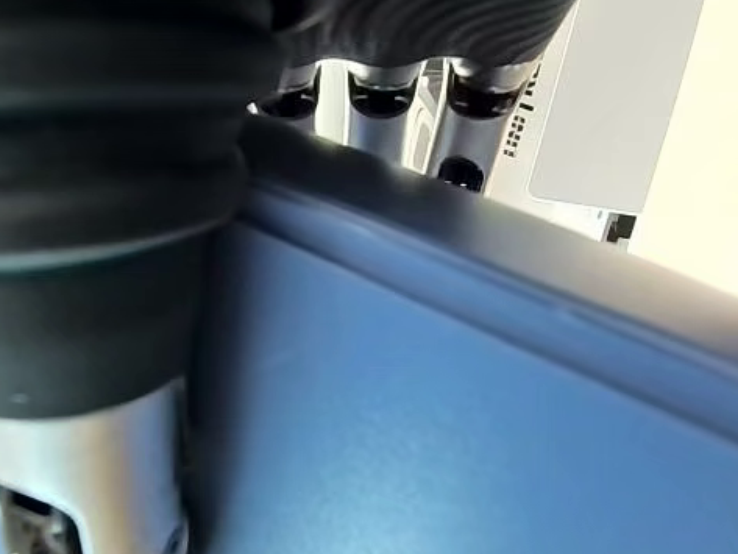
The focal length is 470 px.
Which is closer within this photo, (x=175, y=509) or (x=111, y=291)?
(x=111, y=291)

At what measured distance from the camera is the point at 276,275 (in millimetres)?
73

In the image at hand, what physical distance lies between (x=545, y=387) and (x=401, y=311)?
2.2cm

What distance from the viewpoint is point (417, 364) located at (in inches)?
2.78

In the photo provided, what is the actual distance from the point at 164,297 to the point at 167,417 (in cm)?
2.1

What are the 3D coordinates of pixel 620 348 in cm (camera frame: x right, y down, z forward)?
(3.2, 0.9, 6.6)

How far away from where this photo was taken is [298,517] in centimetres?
8.2

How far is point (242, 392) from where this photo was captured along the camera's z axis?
78 millimetres

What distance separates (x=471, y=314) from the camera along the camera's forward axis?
68 millimetres

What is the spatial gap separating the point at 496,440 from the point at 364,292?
29 millimetres

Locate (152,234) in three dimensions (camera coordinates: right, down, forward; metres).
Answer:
(-0.027, -0.005, 0.055)

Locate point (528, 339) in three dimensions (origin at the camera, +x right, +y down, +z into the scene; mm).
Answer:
(21, 9, 67)

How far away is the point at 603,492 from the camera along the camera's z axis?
0.226 ft

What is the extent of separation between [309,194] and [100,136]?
0.03m

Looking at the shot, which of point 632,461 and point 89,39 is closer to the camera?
point 89,39

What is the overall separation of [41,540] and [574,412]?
8.3cm

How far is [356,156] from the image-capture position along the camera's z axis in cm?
8.8

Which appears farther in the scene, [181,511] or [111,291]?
[181,511]

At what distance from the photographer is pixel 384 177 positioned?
0.08 metres

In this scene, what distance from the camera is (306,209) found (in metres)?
0.07

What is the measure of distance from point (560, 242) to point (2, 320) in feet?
0.27

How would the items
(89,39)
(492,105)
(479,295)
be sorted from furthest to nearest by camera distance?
(492,105)
(479,295)
(89,39)

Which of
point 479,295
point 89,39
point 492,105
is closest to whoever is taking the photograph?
point 89,39
